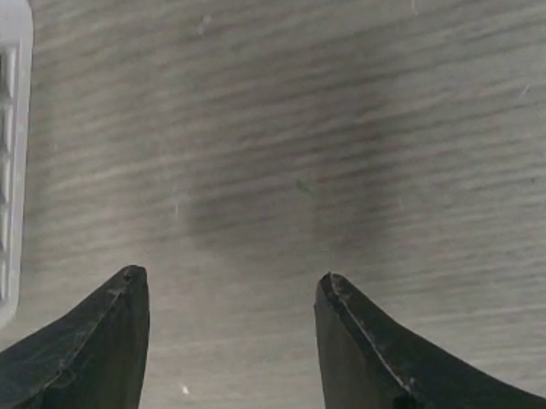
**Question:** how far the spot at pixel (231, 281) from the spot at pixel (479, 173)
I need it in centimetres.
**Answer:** 6.8cm

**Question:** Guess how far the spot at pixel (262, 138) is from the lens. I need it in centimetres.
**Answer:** 15.2cm

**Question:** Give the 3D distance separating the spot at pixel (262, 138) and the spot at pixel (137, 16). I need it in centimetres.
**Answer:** 4.2cm

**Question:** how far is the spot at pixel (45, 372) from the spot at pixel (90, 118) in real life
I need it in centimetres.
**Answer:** 8.9cm

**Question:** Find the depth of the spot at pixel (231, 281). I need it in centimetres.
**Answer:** 16.6cm

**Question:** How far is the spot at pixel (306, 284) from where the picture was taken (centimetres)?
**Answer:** 16.2cm

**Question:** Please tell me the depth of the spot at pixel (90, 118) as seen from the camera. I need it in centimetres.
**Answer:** 15.9cm

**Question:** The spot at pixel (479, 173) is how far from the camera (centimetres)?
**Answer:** 14.4cm

